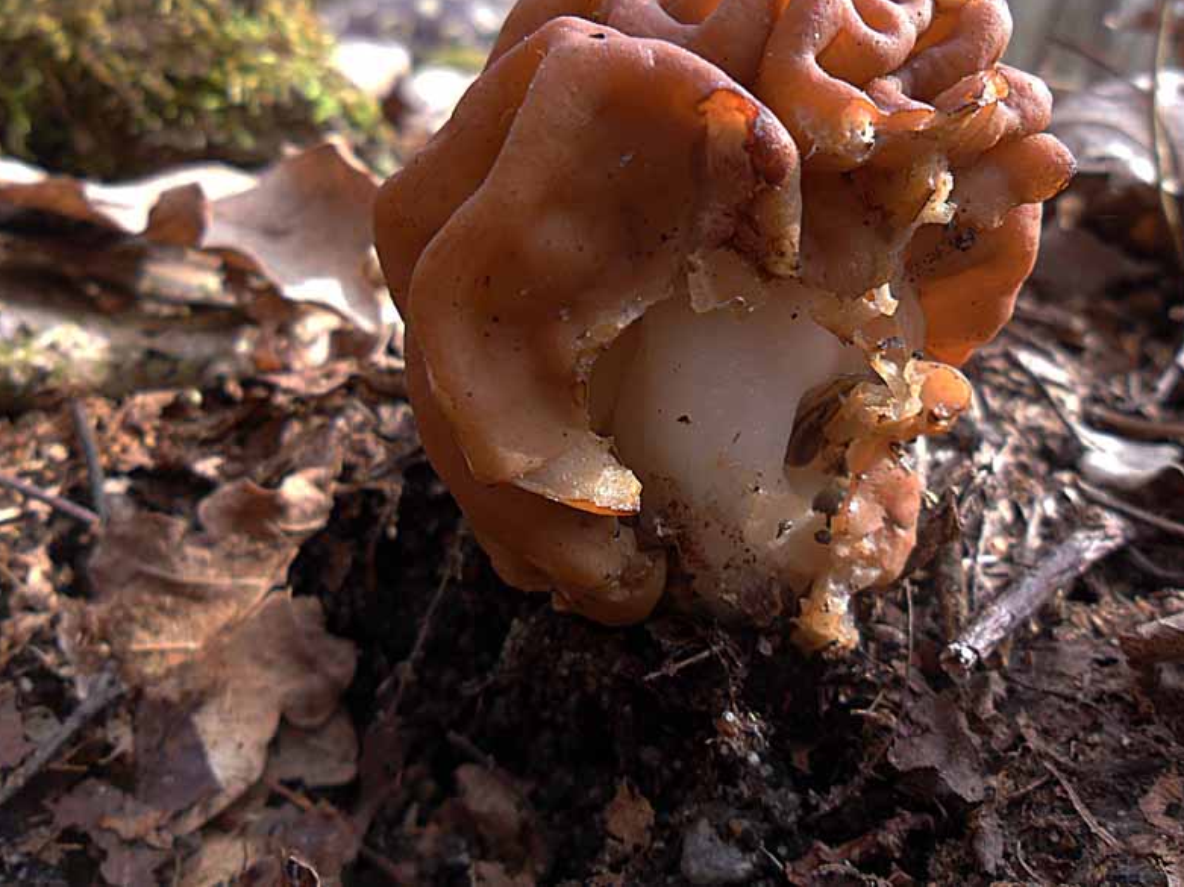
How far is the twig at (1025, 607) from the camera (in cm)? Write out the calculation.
Endpoints: (944, 669), (1123, 520)
Real size ≈ 5.1 cm
Size in the image = √((1123 − 944)² + (669 − 520)²) = 233 px
Focal length ≈ 1060 px
Depth = focal length × real size / size in the image = 1060 × 5.1 / 233 = 23.2 cm
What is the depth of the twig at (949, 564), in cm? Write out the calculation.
Endpoints: (945, 510), (955, 639)
Real size ≈ 2.9 cm
Size in the image = √((955 − 945)² + (639 − 510)²) = 129 px
Depth = focal length × real size / size in the image = 1060 × 2.9 / 129 = 23.8 cm
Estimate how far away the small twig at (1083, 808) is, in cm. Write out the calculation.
Endpoints: (1042, 759), (1116, 850)
Real size ≈ 1.9 cm
Size in the image = √((1116 − 1042)² + (850 − 759)²) = 117 px
Depth = focal length × real size / size in the image = 1060 × 1.9 / 117 = 17.2 cm
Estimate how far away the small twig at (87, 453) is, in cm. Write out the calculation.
Endpoints: (76, 400), (105, 519)
Real size ≈ 3.1 cm
Size in the image = √((105 − 76)² + (519 − 400)²) = 122 px
Depth = focal length × real size / size in the image = 1060 × 3.1 / 122 = 26.9 cm
